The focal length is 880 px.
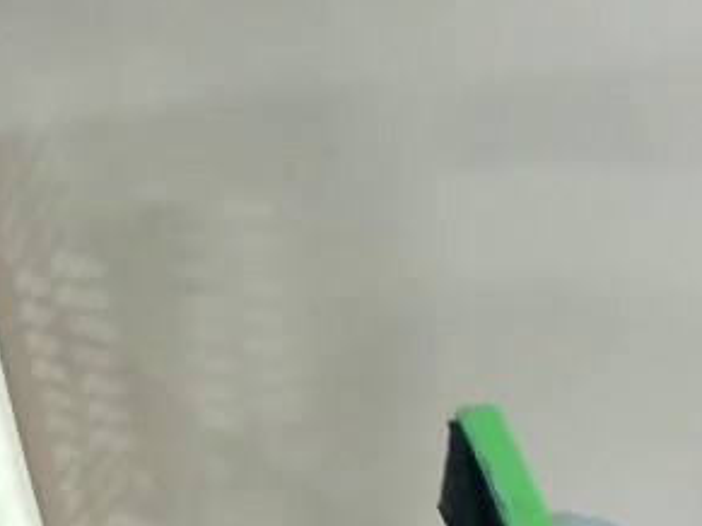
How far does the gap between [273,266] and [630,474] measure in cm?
16.9

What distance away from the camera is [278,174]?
0.288m

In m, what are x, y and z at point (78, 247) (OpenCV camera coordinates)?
(-0.093, -0.005, 0.289)

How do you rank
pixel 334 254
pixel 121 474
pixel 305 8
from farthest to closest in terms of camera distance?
pixel 121 474 → pixel 334 254 → pixel 305 8

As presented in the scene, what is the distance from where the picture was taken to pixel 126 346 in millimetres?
302

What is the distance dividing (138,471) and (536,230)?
0.171 metres

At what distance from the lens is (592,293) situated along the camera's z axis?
0.311 m

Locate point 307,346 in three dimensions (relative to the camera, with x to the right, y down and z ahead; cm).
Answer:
(-1.5, 2.9, 30.8)

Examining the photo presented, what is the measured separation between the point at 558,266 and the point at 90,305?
165mm

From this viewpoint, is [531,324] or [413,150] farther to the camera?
[531,324]

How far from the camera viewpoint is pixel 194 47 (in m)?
0.272

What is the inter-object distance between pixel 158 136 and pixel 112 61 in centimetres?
2.9

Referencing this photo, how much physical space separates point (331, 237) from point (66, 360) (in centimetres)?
10.5

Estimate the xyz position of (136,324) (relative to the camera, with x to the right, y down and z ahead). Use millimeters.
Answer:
(-75, 22, 300)

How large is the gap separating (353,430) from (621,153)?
138mm

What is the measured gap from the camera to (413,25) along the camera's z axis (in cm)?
27.6

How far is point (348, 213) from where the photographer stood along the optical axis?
29.4 cm

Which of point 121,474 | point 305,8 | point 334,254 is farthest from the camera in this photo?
point 121,474

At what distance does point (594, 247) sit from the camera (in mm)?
305

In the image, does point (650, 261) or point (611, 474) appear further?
point (611, 474)

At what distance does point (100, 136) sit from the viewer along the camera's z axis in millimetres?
278

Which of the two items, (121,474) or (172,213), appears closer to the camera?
(172,213)

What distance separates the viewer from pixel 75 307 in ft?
0.973
